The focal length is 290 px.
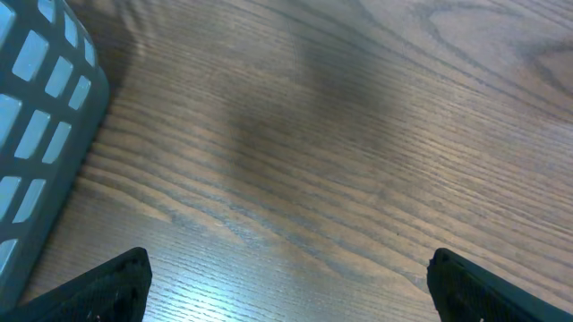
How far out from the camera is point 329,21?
0.27 metres

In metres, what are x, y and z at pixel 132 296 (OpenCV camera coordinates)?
(-0.046, 0.040, 0.086)

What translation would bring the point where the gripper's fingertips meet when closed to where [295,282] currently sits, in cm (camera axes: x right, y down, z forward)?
(0.6, 6.0, 12.9)

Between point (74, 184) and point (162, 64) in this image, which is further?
point (162, 64)

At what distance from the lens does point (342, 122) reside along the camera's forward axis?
0.25 m

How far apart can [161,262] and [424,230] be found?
0.694ft

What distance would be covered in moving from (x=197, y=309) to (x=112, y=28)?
0.24m

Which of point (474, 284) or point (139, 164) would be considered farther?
point (139, 164)

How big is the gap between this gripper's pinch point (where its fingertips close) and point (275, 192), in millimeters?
140

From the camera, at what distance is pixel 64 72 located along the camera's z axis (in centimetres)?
16.2

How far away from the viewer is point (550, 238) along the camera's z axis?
252 millimetres

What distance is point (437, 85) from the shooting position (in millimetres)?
267

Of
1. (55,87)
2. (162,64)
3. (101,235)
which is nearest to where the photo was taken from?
(55,87)

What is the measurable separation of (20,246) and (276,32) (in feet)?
0.79

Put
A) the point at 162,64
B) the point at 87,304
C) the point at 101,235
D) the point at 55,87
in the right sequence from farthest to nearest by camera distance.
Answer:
1. the point at 162,64
2. the point at 101,235
3. the point at 55,87
4. the point at 87,304

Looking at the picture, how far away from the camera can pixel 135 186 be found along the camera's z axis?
22.5cm

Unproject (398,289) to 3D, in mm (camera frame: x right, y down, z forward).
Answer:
(88, 103, 231)

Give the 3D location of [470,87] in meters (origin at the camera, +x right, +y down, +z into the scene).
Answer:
(0.170, -0.069, 0.270)

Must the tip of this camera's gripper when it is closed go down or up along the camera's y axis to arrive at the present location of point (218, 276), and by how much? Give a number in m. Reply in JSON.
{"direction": "down", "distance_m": 0.054}

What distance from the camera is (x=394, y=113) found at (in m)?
0.26

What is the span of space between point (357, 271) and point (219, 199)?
0.404 feet

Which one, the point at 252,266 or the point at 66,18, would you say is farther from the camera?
the point at 252,266

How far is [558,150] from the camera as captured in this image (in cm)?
26.8

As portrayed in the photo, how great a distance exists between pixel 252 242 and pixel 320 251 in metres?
0.05

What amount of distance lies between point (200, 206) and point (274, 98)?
10.7cm

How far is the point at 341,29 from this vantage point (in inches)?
10.52

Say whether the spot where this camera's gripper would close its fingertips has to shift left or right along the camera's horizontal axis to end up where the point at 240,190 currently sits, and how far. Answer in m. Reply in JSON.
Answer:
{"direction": "left", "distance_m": 0.038}
